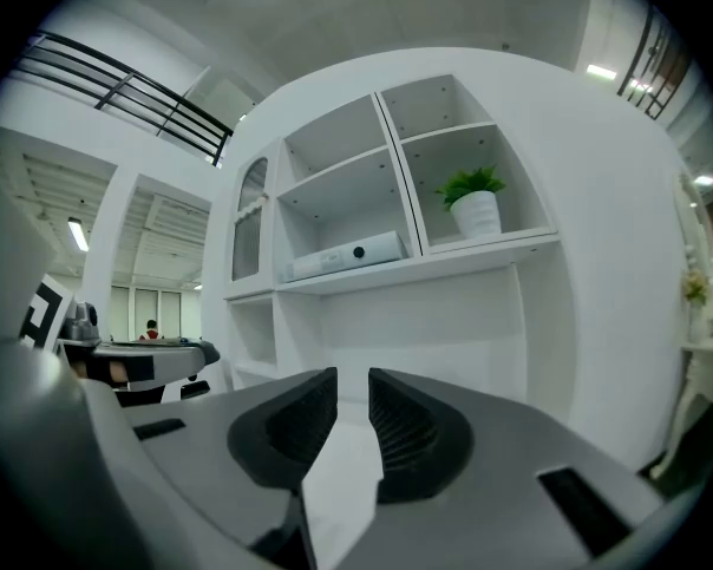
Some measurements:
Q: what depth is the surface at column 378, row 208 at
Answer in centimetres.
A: Depth: 65.4 cm.
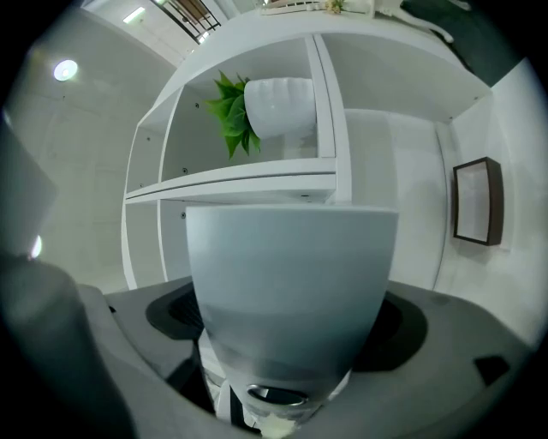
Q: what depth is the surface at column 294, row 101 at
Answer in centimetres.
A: Depth: 14.7 cm.
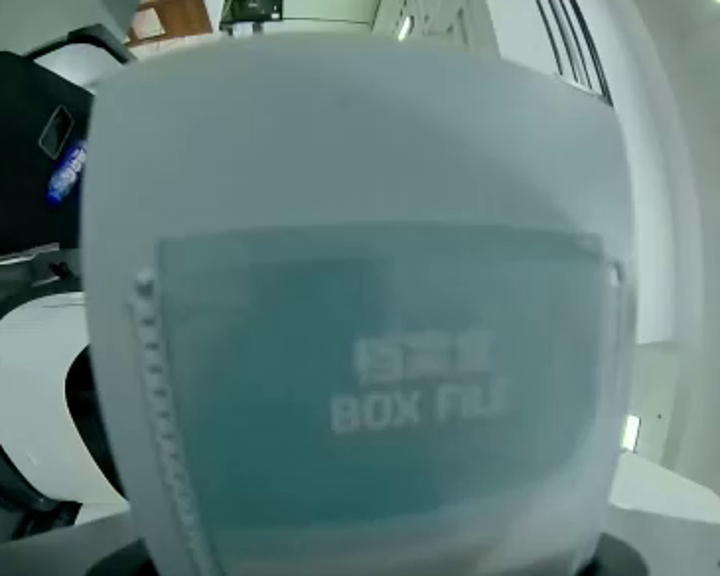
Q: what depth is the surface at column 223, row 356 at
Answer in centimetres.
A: Depth: 4.1 cm.
